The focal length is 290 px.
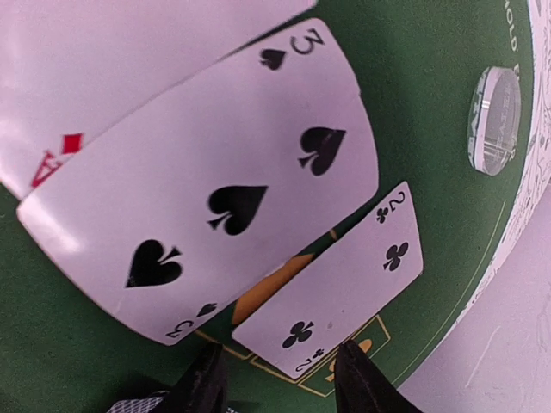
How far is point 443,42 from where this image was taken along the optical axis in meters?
0.089

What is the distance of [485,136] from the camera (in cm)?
11.4

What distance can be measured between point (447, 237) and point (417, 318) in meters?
0.064

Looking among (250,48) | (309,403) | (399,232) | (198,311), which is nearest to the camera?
(250,48)

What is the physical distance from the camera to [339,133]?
7.7 centimetres

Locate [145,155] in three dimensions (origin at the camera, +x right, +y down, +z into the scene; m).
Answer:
(-0.027, -0.010, 0.057)

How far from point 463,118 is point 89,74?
13.9 cm

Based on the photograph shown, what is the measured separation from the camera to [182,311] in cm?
7.6

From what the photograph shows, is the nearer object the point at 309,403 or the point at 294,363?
the point at 294,363

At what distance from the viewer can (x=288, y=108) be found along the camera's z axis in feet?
0.224

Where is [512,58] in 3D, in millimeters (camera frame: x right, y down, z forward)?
(143, -89, 123)

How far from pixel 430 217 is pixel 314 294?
0.068m

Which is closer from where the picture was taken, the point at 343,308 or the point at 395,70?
the point at 395,70

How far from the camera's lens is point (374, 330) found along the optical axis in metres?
0.143

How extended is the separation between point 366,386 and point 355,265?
50 millimetres

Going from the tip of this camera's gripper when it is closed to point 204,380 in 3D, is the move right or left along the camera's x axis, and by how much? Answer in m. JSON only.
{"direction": "left", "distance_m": 0.022}

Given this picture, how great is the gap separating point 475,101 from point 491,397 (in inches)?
13.03

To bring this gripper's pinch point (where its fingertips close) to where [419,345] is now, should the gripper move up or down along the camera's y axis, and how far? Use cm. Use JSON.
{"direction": "down", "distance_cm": 6.3}

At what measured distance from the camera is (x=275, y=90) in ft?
0.214

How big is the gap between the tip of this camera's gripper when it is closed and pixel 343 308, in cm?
3.6

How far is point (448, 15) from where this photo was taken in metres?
0.085

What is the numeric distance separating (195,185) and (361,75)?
0.182 ft

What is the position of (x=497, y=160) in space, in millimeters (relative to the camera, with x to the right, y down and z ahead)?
(121, -24, 129)

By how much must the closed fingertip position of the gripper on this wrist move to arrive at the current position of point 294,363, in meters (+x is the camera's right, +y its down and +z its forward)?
(0.007, 0.018, 0.024)

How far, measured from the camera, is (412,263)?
0.132 meters

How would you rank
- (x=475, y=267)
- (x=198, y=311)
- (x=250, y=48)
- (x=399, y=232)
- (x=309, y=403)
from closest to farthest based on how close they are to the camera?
(x=250, y=48)
(x=198, y=311)
(x=399, y=232)
(x=309, y=403)
(x=475, y=267)

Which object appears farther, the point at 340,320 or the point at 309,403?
the point at 309,403
